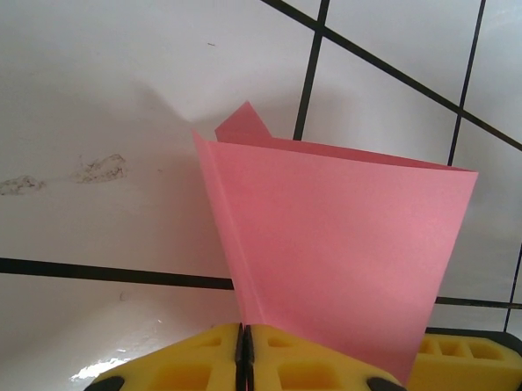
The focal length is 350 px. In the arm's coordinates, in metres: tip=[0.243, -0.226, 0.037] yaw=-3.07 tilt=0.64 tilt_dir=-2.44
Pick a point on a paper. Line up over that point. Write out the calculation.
Paper: at (339, 236)
Spot straight below the gripper: (201, 305)
Offset right in the image ≈ 0.026 m
Offset up in the image ≈ 0.027 m
Image right, in the arm's axes = (cos(yaw), sin(yaw)) = (cos(-3.07), sin(-3.07)) = (-0.997, -0.072)
Image up, in the arm's axes = (-sin(yaw), cos(yaw)) = (0.072, -0.997)
Move = offset right × image right + offset up × image up = 0.026 × (-0.997, -0.072) + 0.027 × (0.072, -0.997) = (-0.024, -0.029) m
Target = tip + move = (0.243, -0.226) + (-0.024, -0.029) = (0.219, -0.255) m
Length of the move = √((-0.024)² + (-0.029)²) = 0.038 m
Lined up already (within 0.02 m)? 0.038 ≥ 0.02, so no
